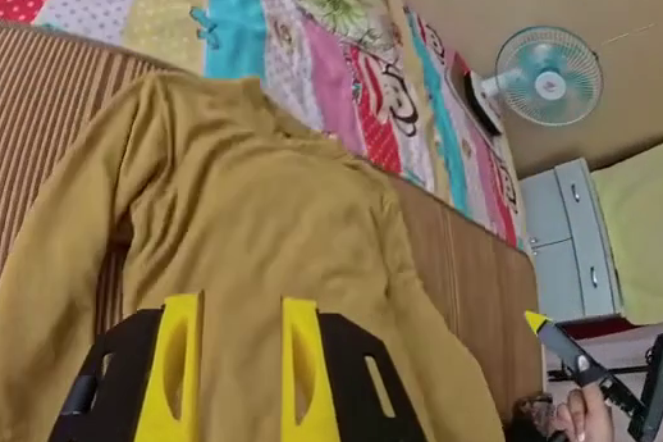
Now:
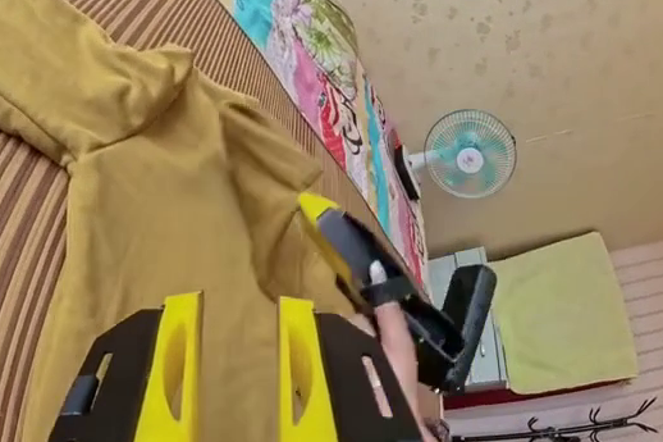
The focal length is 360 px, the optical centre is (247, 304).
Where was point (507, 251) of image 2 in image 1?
[609, 158]
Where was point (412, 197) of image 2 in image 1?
[493, 135]
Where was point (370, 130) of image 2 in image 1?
[427, 79]
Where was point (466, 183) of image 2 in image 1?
[552, 112]
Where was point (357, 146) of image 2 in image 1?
[413, 123]
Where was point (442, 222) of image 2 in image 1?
[531, 143]
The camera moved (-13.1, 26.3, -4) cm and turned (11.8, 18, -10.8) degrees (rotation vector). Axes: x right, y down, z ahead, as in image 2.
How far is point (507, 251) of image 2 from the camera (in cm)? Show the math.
Same point in image 1: (609, 158)
Lens distortion: too large to triangulate
Estimated depth ≈ 240.5 cm
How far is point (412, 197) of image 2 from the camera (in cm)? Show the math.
Same point in image 1: (493, 135)
Lens distortion: too large to triangulate
Estimated depth ≈ 155.0 cm
